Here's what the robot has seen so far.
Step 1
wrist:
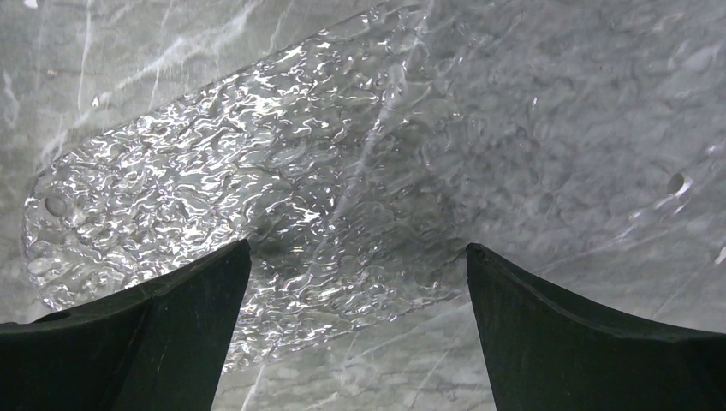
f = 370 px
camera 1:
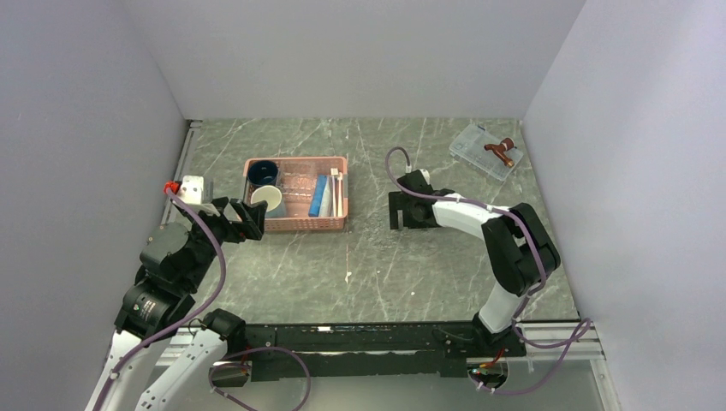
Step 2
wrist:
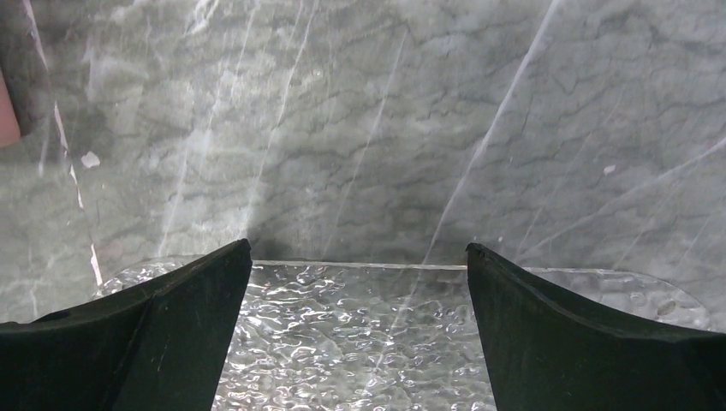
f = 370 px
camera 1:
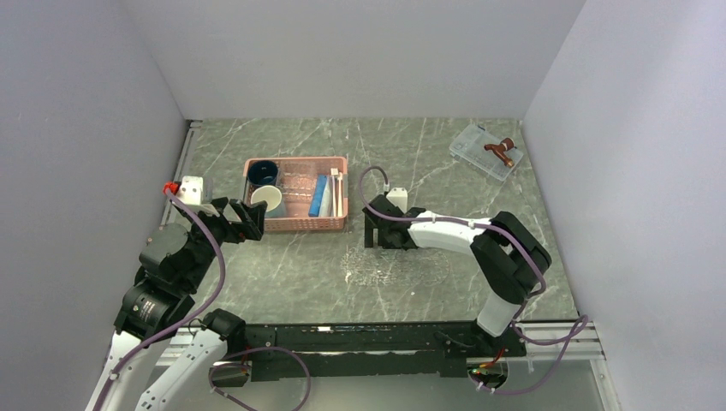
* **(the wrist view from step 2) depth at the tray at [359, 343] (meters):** 0.167
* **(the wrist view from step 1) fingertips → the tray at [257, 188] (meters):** 0.046
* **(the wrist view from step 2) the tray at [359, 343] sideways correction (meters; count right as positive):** 0.001
